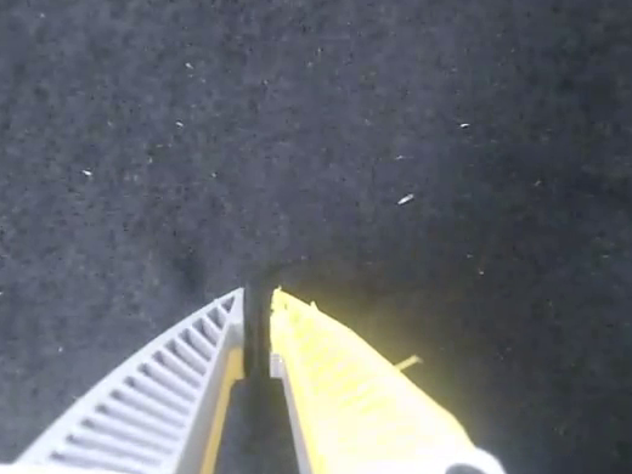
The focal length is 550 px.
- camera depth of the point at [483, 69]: 5.4 inches.
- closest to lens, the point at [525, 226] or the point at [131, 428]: The point at [131, 428].
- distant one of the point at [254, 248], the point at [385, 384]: The point at [254, 248].
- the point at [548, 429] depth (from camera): 5.3 inches.
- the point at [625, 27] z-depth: 5.4 inches.
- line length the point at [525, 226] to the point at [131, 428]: 3.9 inches.
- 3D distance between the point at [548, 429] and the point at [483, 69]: 3.5 inches.
